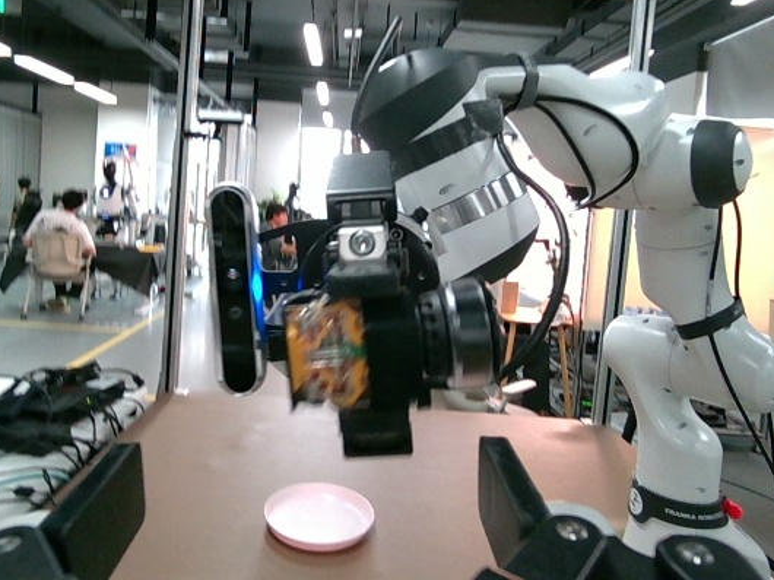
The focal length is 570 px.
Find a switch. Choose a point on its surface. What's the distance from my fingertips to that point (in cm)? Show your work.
Where the fingertips would meet: pixel (313, 449), depth ≈ 16.4 cm
Switch: pixel (326, 352), depth ≈ 23.4 cm
Forward = object depth - fingertip depth = 23.4 - 16.4 = 7.0 cm
Right of the fingertips ≈ 0.1 cm
Down from the fingertips ≈ -1.4 cm
Total distance = √(forward² + right² + down²) = √(7.0² + 0.1² + (-1.4)²) = 7.1 cm
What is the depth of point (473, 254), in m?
0.383
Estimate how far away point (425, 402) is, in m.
0.242
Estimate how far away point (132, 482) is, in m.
0.145
